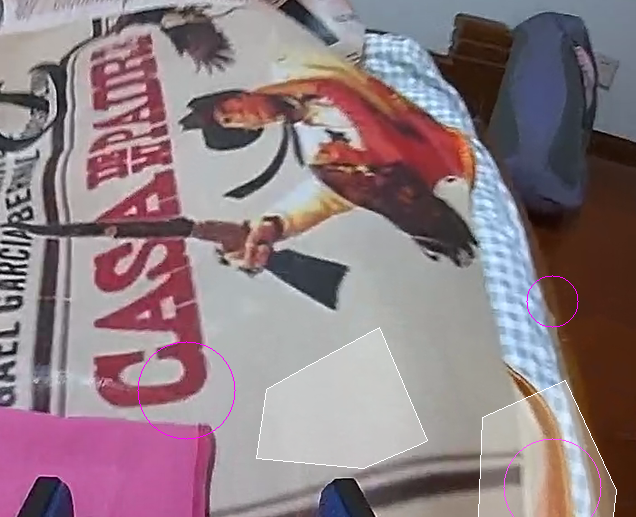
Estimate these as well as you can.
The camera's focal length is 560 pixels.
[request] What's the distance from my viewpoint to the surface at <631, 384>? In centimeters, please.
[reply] In this image, the depth of the surface at <631, 384> is roughly 92.8 cm.
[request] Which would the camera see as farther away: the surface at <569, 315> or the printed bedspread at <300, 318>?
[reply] Of the surface at <569, 315> and the printed bedspread at <300, 318>, the one farther from the camera is the surface at <569, 315>.
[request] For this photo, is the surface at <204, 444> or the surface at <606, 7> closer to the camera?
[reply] The nearer to the camera, of the surface at <204, 444> and the surface at <606, 7>, is the surface at <204, 444>.
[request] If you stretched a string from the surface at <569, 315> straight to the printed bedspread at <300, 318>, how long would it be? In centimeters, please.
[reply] The Euclidean distance from the surface at <569, 315> to the printed bedspread at <300, 318> measures 96.3 cm.
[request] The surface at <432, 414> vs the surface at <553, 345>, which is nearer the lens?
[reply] Measured from the camera, the closer of the surface at <432, 414> and the surface at <553, 345> is the surface at <432, 414>.
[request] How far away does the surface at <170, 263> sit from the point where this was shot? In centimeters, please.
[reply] The scene depth at the surface at <170, 263> is 20.3 cm.
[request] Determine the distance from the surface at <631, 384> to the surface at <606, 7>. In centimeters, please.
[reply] The straight-line distance between the surface at <631, 384> and the surface at <606, 7> is 89.0 cm.
